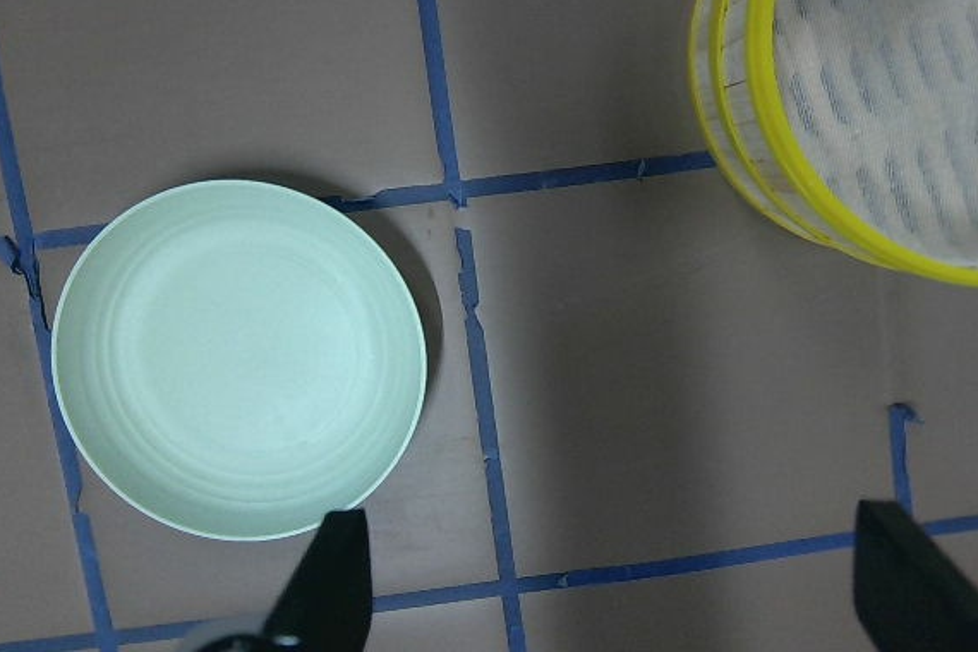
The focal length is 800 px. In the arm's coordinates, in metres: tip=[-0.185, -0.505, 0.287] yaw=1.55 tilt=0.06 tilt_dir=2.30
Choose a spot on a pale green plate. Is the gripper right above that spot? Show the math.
Pale green plate: at (241, 352)
Going straight down, the gripper lands at: (549, 305)
Error right in the picture ≈ -0.176 m
Error up in the picture ≈ -0.022 m
Picture right, in the arm's axes = (cos(yaw), sin(yaw)) = (cos(1.55), sin(1.55)) = (0.021, 1.000)
Picture up, in the arm's axes = (-sin(yaw), cos(yaw)) = (-1.000, 0.021)
Move = error right × picture right + error up × picture up = -0.176 × (0.021, 1.000) + (-0.022) × (-1.000, 0.021) = (0.018, -0.176) m
Goal = tip + move = (-0.185, -0.505) + (0.018, -0.176) = (-0.167, -0.681) m
Length of the move = √(0.018² + (-0.176)²) = 0.177 m
Lined up (within 0.02 m)? 0.177 ≥ 0.02, so no
